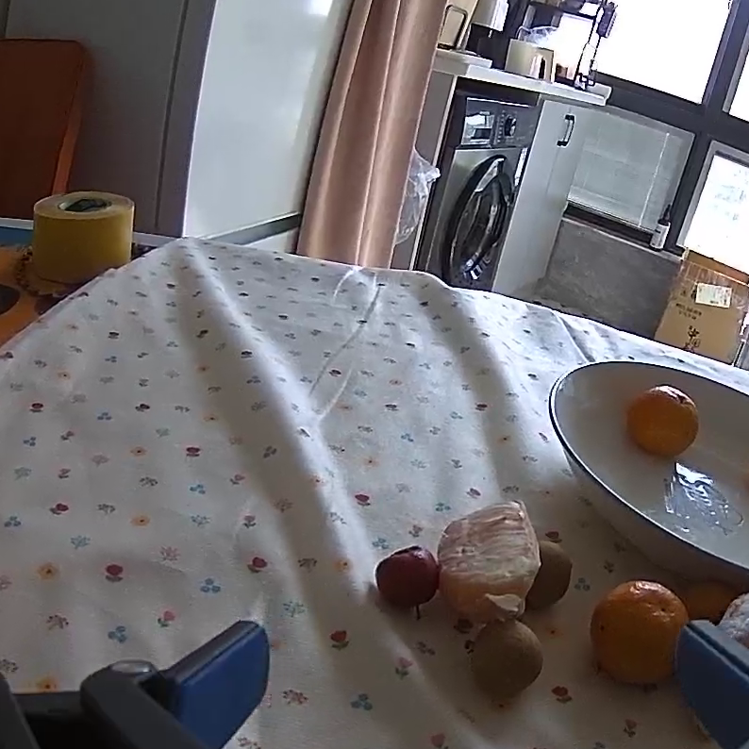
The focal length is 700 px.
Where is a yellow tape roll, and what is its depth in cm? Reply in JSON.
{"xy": [82, 232], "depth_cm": 41.3}
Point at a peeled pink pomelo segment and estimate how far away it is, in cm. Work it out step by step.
Location: (491, 551)
Edge pixels: (440, 573), (539, 554)
Apparent size = √((539 - 440)² + (573 - 554)²) = 101 px
True size ≈ 3.6 cm
Depth = focal length · true size / apparent size = 700 · 3.6 / 101 = 25.0 cm
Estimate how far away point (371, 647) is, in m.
0.237
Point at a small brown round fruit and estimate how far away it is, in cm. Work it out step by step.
Location: (507, 649)
Edge pixels: (475, 678), (536, 637)
Apparent size = √((536 - 475)² + (678 - 637)²) = 73 px
True size ≈ 2.5 cm
Depth = focal length · true size / apparent size = 700 · 2.5 / 73 = 24.0 cm
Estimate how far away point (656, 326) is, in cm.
273.8
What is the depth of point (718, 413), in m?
0.427
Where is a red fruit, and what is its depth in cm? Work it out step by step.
Location: (407, 576)
Edge pixels: (379, 590), (437, 567)
Apparent size = √((437 - 379)² + (590 - 567)²) = 62 px
True size ≈ 2.3 cm
Depth = focal length · true size / apparent size = 700 · 2.3 / 62 = 26.0 cm
